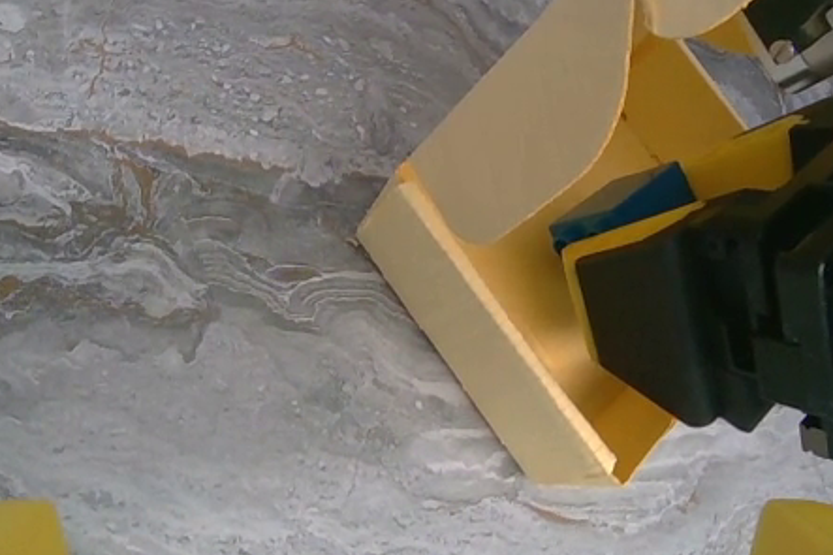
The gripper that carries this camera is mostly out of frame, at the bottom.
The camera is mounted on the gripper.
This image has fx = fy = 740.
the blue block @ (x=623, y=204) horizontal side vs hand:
Right
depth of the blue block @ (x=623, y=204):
0.24 meters
